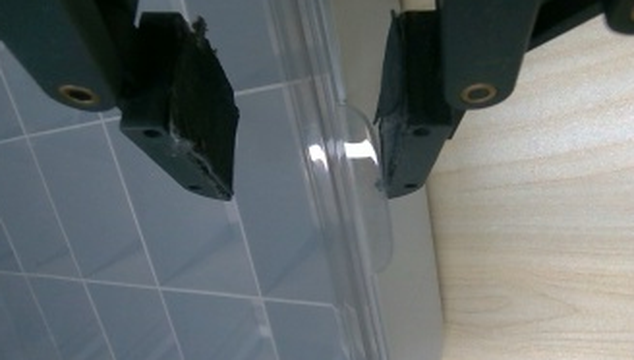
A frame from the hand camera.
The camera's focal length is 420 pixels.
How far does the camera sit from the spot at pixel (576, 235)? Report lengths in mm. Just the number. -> 157
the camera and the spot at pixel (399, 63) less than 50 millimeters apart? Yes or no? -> no
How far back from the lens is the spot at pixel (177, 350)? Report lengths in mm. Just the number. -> 226
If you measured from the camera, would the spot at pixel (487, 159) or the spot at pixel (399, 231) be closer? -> spot at pixel (399, 231)
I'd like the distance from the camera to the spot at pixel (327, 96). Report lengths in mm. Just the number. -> 101
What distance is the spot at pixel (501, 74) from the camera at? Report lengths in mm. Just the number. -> 62
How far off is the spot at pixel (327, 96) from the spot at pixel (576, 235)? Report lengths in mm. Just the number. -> 120
